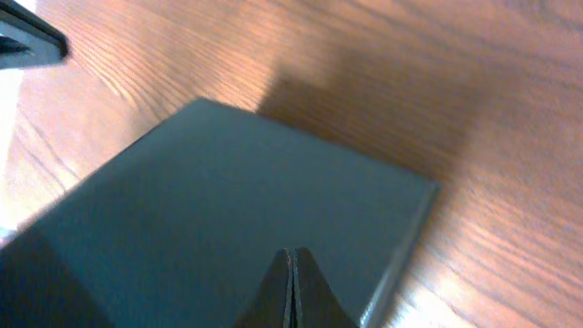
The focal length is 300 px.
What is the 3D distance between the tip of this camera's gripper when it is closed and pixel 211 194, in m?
0.100

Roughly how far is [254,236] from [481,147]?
7.04 inches

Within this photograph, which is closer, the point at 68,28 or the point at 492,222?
the point at 492,222

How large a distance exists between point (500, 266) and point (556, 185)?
66 millimetres

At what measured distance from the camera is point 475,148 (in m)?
0.219

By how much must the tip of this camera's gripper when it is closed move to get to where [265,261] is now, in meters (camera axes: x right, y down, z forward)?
(-0.011, 0.015, 0.053)

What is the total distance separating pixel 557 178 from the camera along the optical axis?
0.194 metres

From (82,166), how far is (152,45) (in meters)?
0.279

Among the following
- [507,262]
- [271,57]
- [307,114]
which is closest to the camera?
[507,262]

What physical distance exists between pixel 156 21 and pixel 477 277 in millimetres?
491

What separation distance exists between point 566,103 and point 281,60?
23.5 cm

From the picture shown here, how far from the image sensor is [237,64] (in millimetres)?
344

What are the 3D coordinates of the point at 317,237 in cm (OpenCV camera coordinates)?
(1.5, 3.9, 15.3)

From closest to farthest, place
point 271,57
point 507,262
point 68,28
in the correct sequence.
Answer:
point 507,262
point 271,57
point 68,28

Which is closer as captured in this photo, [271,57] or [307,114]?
[307,114]

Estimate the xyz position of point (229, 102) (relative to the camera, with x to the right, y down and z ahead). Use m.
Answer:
(-0.071, -0.071, 0.350)

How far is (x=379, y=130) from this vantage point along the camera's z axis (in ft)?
0.843

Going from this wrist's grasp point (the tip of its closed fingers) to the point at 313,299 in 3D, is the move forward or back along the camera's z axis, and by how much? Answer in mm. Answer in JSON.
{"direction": "back", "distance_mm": 33}

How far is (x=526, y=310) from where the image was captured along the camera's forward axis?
0.663 ft

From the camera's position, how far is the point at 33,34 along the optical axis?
16.8 centimetres

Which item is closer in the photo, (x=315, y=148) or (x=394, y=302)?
(x=315, y=148)

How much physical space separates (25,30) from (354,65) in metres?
0.234

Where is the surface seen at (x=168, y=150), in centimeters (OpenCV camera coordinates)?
(-8.8, -0.9, 21.6)

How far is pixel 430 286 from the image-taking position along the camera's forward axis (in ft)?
0.767

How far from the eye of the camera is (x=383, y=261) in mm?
144

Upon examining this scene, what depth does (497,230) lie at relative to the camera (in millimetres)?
211

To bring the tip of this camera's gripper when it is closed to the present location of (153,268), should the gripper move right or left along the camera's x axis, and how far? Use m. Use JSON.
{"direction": "left", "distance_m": 0.072}
